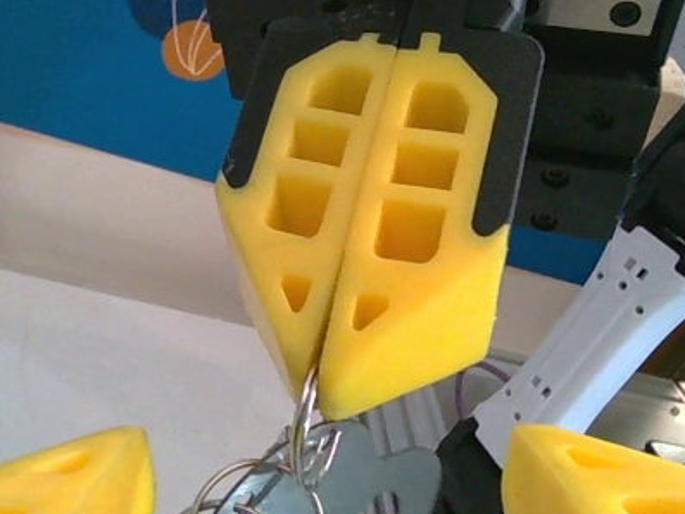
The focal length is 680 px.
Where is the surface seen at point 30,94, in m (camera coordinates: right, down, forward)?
(-0.307, -0.160, 0.645)

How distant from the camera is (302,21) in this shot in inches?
5.11

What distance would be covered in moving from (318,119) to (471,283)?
3.9 cm

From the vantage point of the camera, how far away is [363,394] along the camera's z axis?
109 mm

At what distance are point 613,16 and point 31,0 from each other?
60.2cm

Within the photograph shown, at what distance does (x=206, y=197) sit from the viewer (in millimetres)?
730

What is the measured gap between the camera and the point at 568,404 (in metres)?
0.492

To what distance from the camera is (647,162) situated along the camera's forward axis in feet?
1.429

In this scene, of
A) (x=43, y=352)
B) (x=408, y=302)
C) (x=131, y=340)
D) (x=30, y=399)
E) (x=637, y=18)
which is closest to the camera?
(x=408, y=302)

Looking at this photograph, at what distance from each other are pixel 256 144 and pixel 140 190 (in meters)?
0.634

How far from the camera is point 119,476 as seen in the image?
0.082m

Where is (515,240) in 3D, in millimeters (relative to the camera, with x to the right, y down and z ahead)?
(203, -20, 810)

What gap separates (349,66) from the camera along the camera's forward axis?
0.121 metres

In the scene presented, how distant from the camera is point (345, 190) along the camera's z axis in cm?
11.3

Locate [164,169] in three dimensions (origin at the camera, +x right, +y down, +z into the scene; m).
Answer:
(-0.188, -0.092, 0.707)

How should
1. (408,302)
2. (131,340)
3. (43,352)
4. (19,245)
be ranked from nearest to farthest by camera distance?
1. (408,302)
2. (43,352)
3. (131,340)
4. (19,245)

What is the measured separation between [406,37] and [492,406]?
1.469 ft

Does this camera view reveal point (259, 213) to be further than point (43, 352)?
No

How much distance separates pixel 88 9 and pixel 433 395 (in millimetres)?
538

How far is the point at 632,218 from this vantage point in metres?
0.448

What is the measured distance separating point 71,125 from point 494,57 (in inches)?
24.95

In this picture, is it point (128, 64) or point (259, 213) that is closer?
point (259, 213)

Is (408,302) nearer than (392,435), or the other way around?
(408,302)
